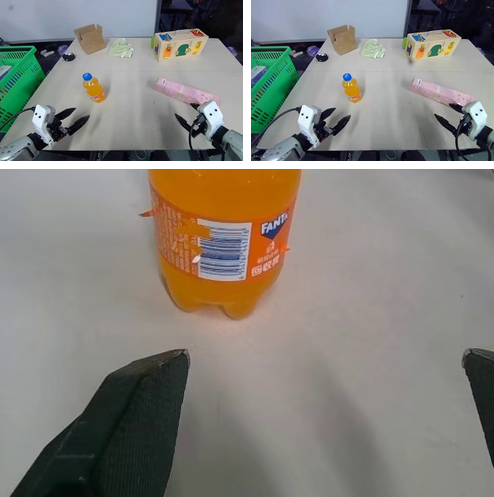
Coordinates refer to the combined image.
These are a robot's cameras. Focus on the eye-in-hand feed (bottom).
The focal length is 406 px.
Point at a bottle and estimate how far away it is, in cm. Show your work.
Location: (224, 211)
Endpoints: (151, 200), (292, 210)
Apparent size = sqrt((292 - 151)^2 + (210 - 200)^2) = 141 px
Physical size: about 4.8 cm
Distance = focal length * physical size / apparent size = 406 * 4.8 / 141 = 13.8 cm
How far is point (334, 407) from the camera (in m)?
0.167
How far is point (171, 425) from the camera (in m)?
0.090
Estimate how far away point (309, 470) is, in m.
0.149
